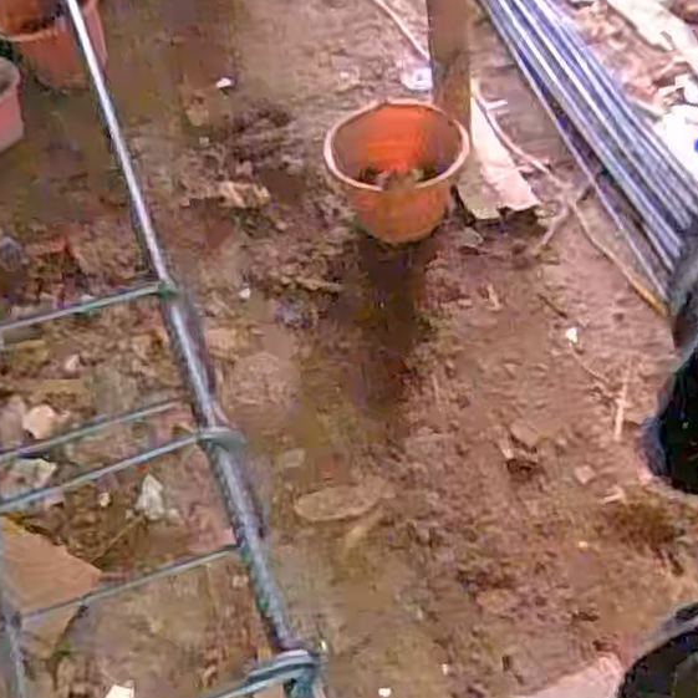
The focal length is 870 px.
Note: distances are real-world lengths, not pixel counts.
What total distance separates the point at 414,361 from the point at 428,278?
187mm

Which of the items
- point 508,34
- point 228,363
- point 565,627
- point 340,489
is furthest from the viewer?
point 508,34

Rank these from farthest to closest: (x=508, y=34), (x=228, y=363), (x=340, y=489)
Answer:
(x=508, y=34), (x=228, y=363), (x=340, y=489)

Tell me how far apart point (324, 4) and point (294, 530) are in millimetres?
1398

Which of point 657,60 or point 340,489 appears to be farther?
point 657,60

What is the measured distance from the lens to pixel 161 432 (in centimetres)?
171.9

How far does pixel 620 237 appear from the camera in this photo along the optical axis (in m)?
1.747

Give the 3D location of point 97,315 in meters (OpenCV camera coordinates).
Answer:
(-0.516, -0.069, 1.786)

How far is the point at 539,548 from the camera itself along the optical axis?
1.416 m

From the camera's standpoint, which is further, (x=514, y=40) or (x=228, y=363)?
(x=514, y=40)

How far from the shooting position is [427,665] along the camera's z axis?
1345mm

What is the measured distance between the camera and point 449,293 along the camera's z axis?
170.7cm

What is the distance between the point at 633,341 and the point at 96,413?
1069 millimetres

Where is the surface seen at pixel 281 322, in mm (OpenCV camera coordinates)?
(-134, -52, 1730)

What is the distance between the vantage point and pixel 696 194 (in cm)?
180.4

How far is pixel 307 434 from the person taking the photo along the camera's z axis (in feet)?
5.185

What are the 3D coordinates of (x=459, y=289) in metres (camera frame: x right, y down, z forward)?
(0.218, -0.118, 1.706)

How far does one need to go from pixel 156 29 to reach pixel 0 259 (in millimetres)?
703

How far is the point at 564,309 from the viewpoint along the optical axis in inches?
65.74

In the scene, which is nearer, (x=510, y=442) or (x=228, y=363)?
(x=510, y=442)

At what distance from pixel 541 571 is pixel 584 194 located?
2.698 ft

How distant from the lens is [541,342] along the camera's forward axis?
1643 mm

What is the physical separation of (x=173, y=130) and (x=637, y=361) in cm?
115.3
